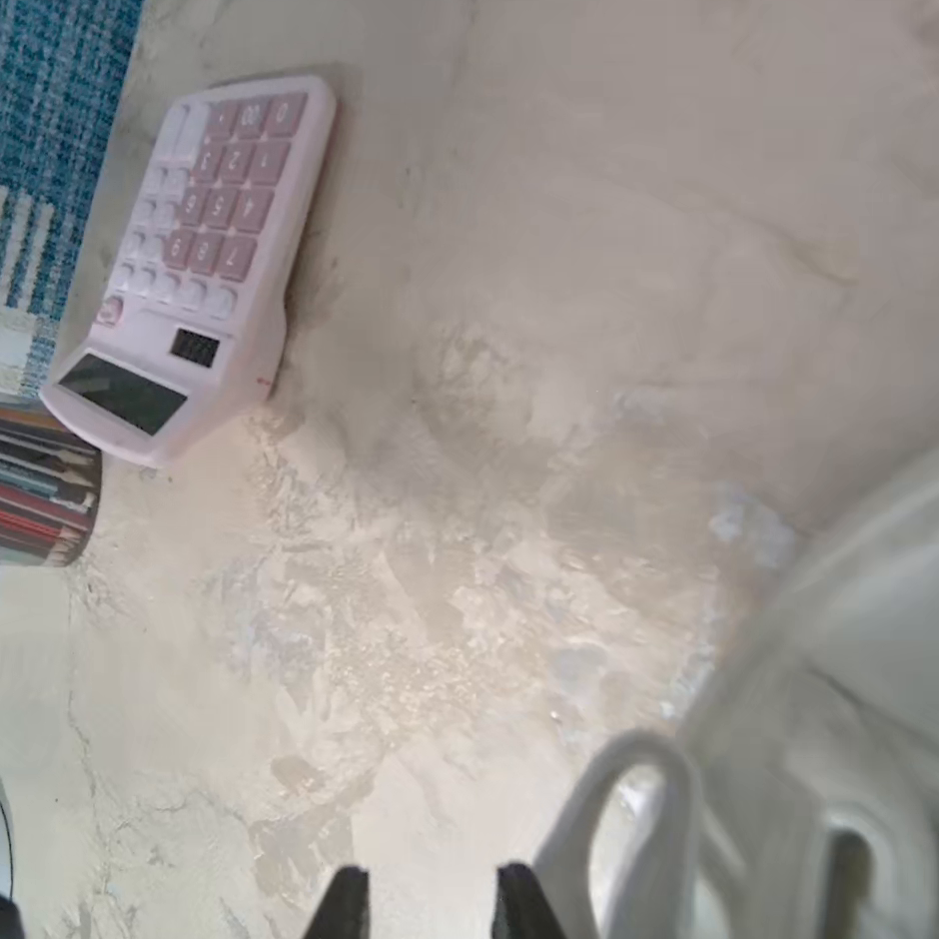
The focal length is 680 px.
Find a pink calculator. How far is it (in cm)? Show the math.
Location: (174, 359)
Opposite edges: (125, 458), (296, 76)
Apparent size = √((296 - 125)² + (458 - 76)²) = 419 px
Physical size ≈ 14.5 cm
Depth = focal length × physical size / apparent size = 680 × 14.5 / 419 = 23.5 cm
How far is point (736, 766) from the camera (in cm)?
10.5
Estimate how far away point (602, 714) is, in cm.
16.6
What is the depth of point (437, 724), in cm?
19.9
